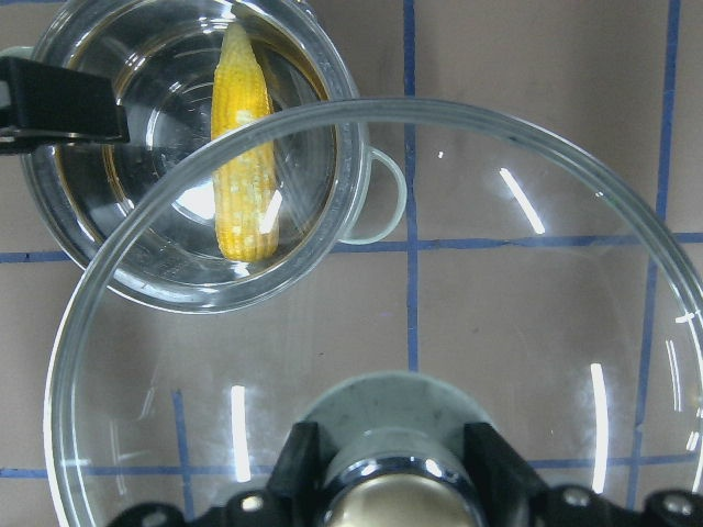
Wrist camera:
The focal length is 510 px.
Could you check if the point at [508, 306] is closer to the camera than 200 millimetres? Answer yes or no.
No
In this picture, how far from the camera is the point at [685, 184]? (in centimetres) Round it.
48 centimetres
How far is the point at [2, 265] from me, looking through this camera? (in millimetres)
509 millimetres
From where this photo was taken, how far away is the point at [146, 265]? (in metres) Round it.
0.40 metres
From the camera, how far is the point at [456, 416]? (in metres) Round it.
0.15 metres
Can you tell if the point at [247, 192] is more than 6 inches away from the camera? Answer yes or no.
Yes
